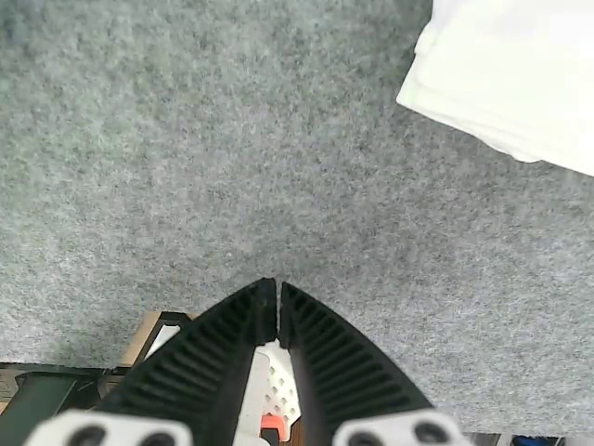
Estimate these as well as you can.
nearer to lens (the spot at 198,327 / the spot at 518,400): the spot at 198,327
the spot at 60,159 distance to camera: 197 mm
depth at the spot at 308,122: 181 mm
